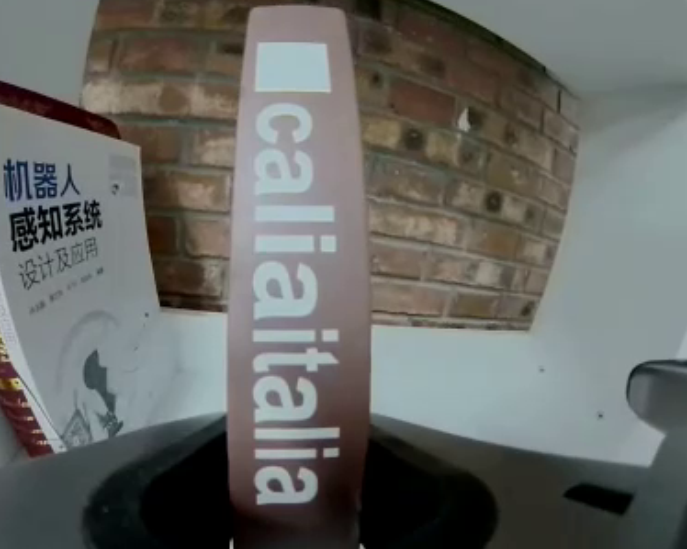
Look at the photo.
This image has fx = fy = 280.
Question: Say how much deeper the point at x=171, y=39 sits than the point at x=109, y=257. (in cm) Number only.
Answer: 7.4

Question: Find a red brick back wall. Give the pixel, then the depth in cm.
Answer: x=428, y=166, 39.8 centimeters

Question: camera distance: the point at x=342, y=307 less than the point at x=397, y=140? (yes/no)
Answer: yes

